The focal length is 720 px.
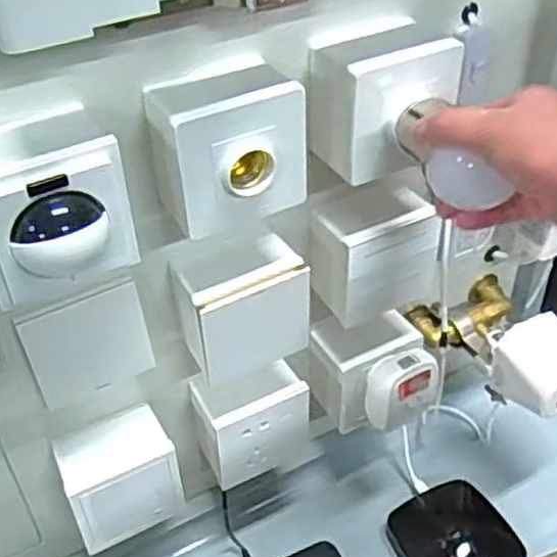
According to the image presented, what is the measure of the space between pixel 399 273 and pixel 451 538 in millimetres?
296

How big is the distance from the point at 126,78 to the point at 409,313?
0.41m

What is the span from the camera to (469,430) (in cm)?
80.8

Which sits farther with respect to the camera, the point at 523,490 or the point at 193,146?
the point at 523,490

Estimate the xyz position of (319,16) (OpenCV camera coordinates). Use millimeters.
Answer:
(27, -175, 476)

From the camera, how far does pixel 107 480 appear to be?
549 mm

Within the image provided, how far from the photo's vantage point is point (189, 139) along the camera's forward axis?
1.359 ft

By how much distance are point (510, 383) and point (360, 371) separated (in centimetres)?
13.8

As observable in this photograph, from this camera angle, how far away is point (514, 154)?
38.3cm

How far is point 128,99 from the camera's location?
17.34 inches

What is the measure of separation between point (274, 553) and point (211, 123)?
1.478 ft

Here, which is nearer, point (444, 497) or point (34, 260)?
point (34, 260)

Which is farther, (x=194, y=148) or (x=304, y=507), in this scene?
(x=304, y=507)

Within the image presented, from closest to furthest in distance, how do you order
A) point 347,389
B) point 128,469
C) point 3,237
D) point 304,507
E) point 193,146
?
point 3,237 < point 193,146 < point 128,469 < point 347,389 < point 304,507

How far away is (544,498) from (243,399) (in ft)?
1.25

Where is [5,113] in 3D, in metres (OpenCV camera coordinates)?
(-0.159, -0.096, 0.408)

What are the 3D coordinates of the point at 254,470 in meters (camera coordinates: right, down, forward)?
(-0.021, 0.168, 0.635)

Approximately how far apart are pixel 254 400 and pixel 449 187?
263 mm

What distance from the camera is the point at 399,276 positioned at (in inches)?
22.93

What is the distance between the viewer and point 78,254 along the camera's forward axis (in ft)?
1.31

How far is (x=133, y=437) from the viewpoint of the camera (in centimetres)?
57.8

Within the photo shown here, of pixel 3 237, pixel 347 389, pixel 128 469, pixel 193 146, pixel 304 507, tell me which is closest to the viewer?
pixel 3 237

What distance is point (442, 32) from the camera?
528 millimetres
